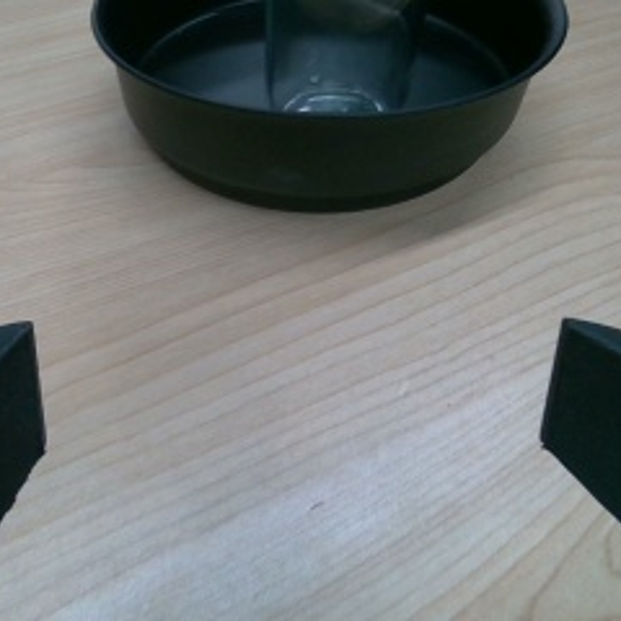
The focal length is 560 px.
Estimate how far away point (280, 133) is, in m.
0.193
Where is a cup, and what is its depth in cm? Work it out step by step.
Position in the image: (342, 42)
Endpoints: (267, 56), (412, 56)
Size in the image = 412 - 267 = 145 px
Real size ≈ 5.5 cm
Depth = focal length * real size / size in the image = 560 * 5.5 / 145 = 21.2 cm
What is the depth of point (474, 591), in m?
0.143
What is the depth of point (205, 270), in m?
0.215
